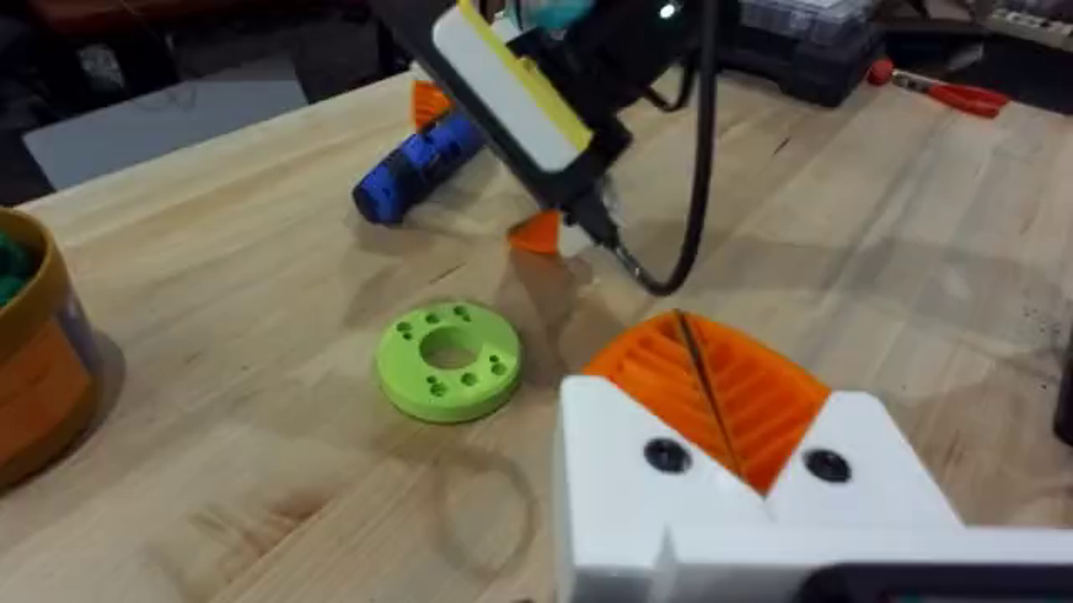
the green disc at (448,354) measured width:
85 mm
